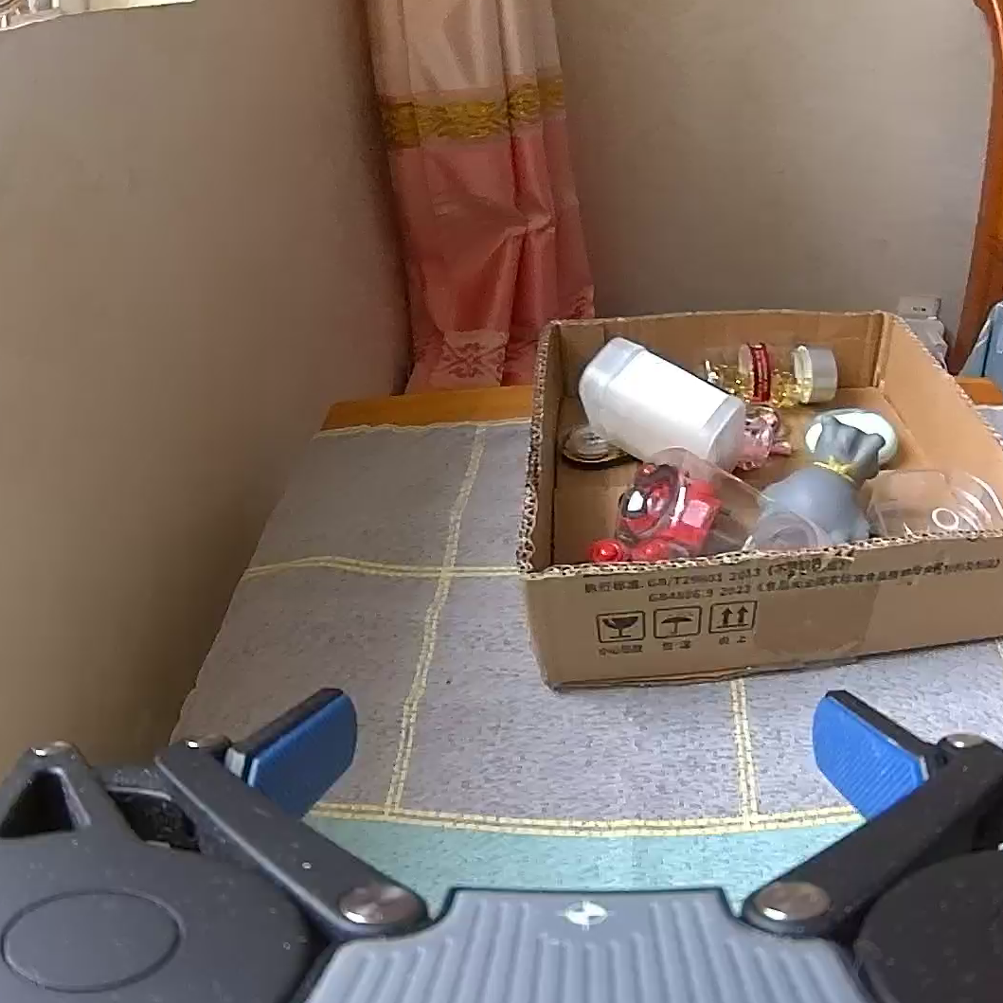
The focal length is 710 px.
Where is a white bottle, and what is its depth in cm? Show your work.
Pixel: (642, 403)
Endpoints: (583, 371), (739, 455)
Apparent span = sqrt((739 - 583)^2 + (455 - 371)^2) = 177 px
Physical span: about 9.5 cm
Depth = focal length * physical span / apparent span = 710 * 9.5 / 177 = 38.1 cm
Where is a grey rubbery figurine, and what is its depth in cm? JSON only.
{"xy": [821, 493], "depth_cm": 33.8}
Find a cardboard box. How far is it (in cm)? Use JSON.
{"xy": [711, 617], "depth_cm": 29.7}
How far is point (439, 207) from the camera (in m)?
0.80
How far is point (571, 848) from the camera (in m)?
0.27
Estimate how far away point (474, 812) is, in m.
0.28
